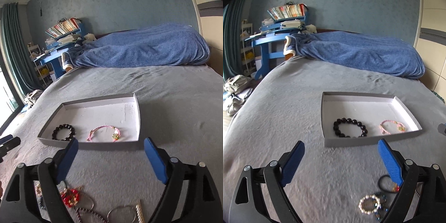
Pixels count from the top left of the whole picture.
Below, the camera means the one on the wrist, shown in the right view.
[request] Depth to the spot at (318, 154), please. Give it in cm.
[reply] 21.0 cm
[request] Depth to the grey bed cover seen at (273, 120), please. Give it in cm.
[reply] 26.5 cm
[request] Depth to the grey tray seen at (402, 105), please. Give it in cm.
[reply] 34.1 cm
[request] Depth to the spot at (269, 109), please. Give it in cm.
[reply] 29.4 cm
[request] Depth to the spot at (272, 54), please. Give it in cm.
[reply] 134.3 cm
